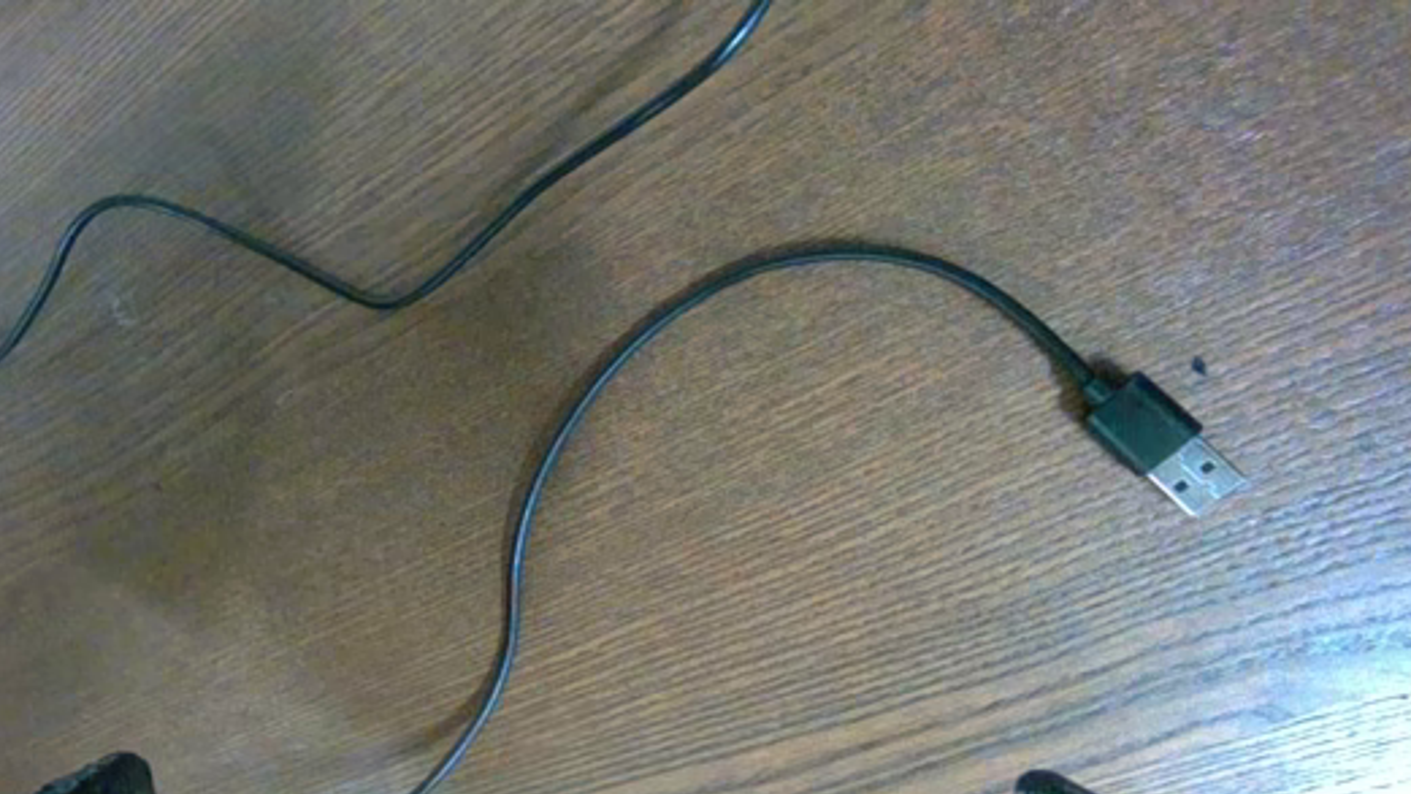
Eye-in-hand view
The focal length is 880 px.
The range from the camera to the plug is 17.8 cm.
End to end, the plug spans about 3.2 cm.
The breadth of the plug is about 1.4 cm.
